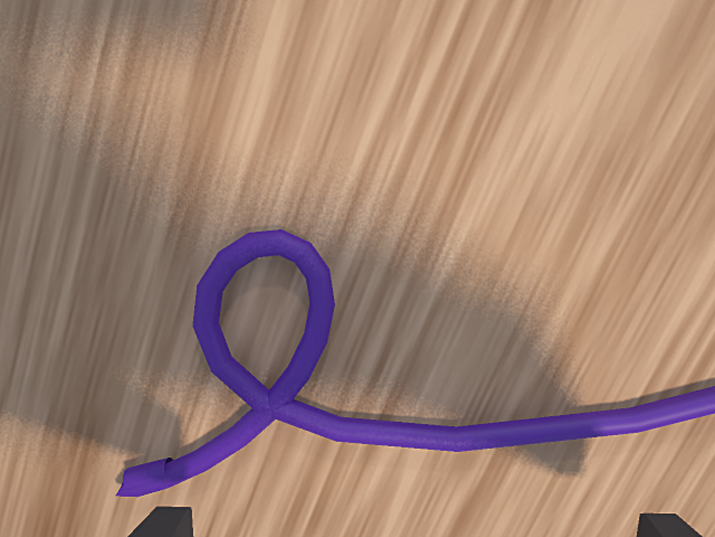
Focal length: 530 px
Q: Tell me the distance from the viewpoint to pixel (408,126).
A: 116 mm.
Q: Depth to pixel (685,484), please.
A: 134 mm.
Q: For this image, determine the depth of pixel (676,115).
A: 112 mm.
